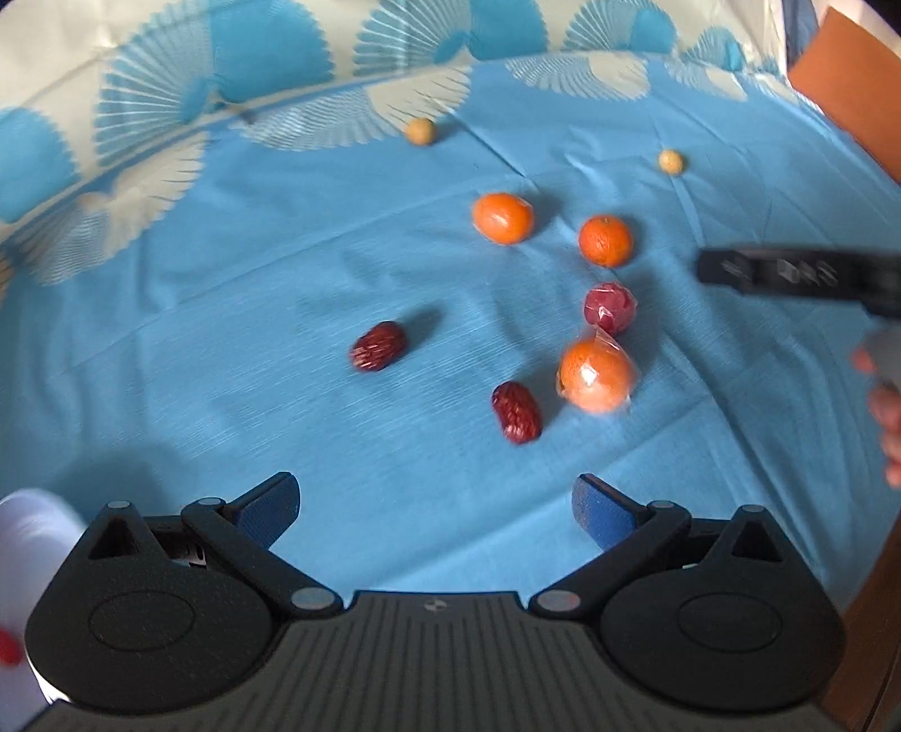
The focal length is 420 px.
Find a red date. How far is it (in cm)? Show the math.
Position in the image: (516, 412)
Edge pixels: (504, 382), (530, 442)
Size in pixels = sqrt((530 - 504)^2 + (442 - 382)^2) = 65 px
Physical size: about 3.2 cm
Distance from the camera = focal length * physical size / size in pixels = 420 * 3.2 / 65 = 20.7 cm
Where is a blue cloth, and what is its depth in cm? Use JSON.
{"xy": [225, 338], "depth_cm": 23.8}
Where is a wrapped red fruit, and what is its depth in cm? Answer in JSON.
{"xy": [610, 308], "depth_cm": 21.8}
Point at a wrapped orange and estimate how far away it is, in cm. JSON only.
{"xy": [598, 375], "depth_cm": 19.1}
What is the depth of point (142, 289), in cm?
26.2
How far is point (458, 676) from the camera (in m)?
0.044
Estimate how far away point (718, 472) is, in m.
0.188
